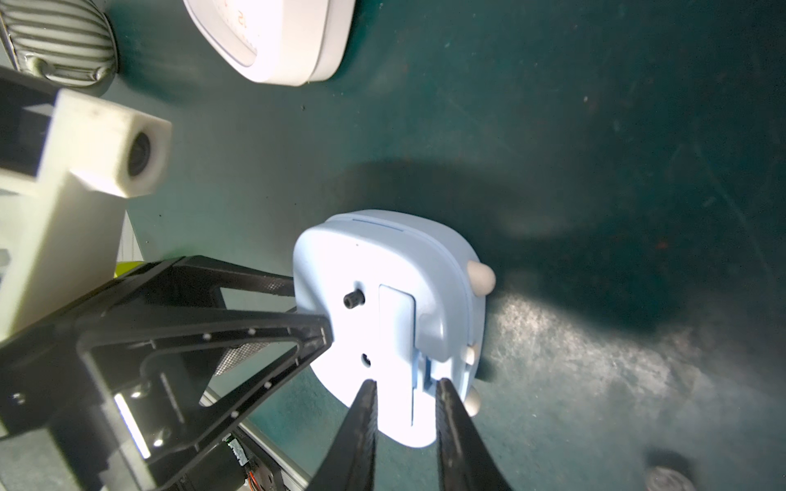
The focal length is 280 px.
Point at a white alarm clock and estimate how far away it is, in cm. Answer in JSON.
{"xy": [279, 39], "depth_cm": 10.9}
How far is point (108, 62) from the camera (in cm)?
30.8
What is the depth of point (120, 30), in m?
0.311
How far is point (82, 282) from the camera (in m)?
0.119
